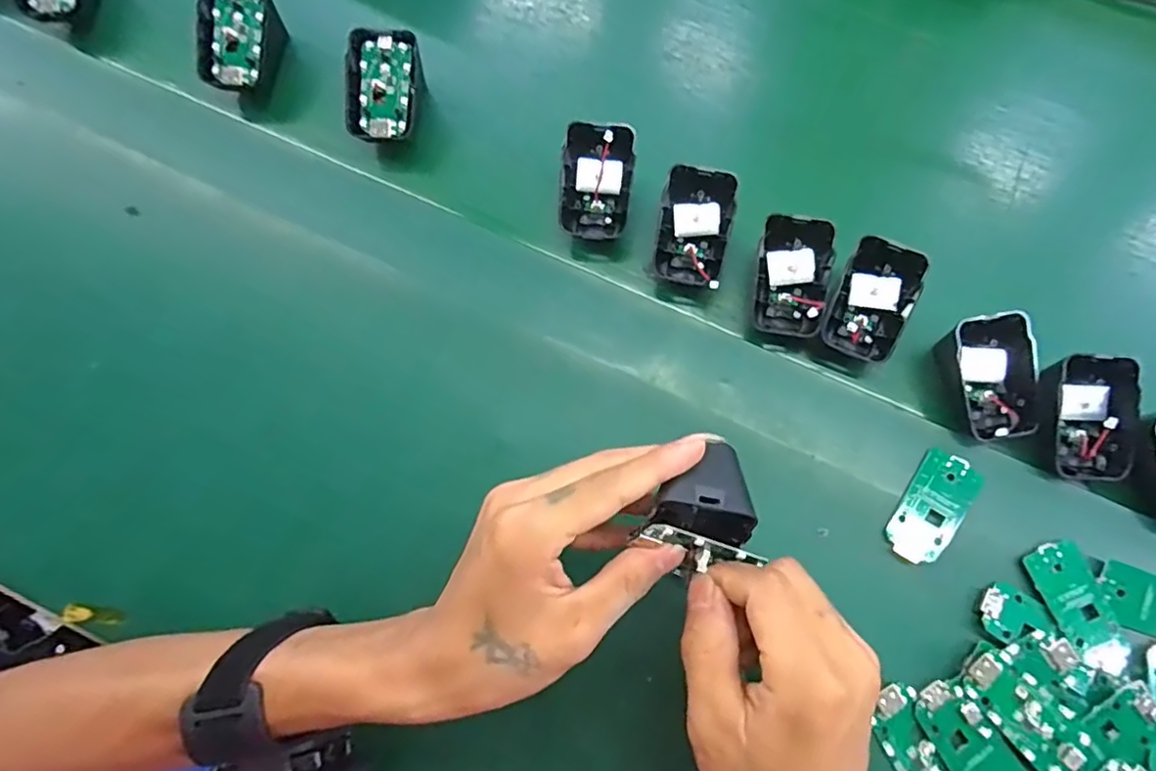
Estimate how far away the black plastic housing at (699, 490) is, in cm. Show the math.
Edges: (642, 526), (756, 526)
True size ≈ 4.9 cm
Apparent size = 756 - 642 = 114 px
Focal length ≈ 600 px
Distance = focal length * true size / apparent size = 600 * 4.9 / 114 = 25.8 cm
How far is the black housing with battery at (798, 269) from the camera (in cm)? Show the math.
Edges: (800, 217), (784, 338)
True size ≈ 7.4 cm
Apparent size = sqrt((800 - 784)^2 + (338 - 217)^2) = 122 px
Distance = focal length * true size / apparent size = 600 * 7.4 / 122 = 36.4 cm
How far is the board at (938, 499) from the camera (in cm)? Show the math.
Edges: (961, 457), (903, 559)
True size ≈ 6.5 cm
Apparent size = sqrt((961 - 903)^2 + (559 - 457)^2) = 117 px
Distance = focal length * true size / apparent size = 600 * 6.5 / 117 = 33.3 cm
